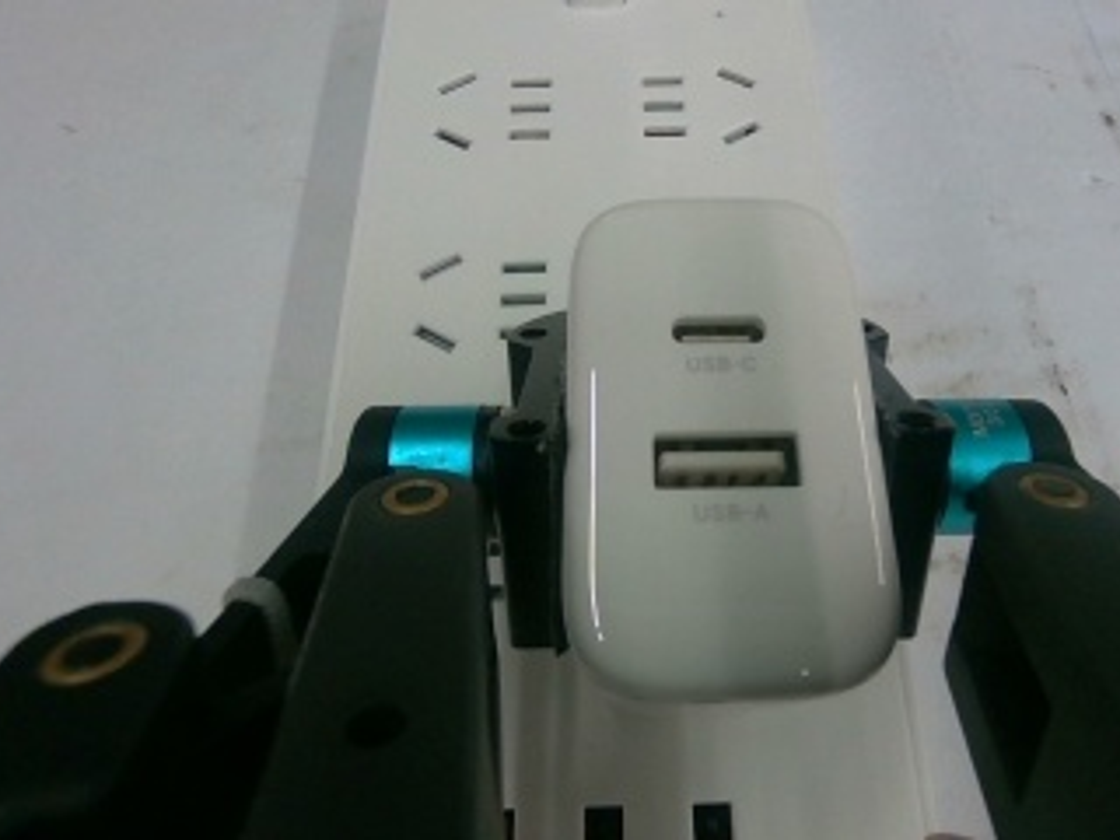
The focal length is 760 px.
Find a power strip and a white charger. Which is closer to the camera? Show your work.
Power strip: at (572, 110), depth ≈ 14.3 cm
White charger: at (729, 561), depth ≈ 7.7 cm
Compare the depths: 7.7 < 14.3
Closer: white charger
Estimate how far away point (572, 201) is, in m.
0.135
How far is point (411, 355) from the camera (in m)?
0.123
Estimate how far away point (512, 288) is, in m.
0.128
